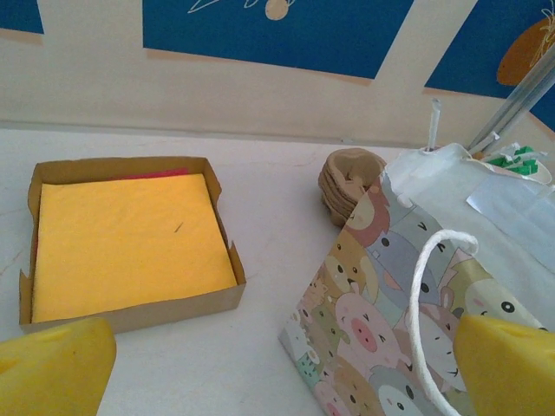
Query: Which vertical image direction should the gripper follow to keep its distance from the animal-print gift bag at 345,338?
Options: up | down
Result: up
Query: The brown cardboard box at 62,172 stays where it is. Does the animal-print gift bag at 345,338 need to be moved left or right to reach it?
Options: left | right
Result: left
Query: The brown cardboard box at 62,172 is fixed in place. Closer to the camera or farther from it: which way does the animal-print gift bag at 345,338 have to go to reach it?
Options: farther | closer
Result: farther
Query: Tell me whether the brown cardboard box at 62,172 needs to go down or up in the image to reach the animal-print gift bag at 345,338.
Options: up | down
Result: down
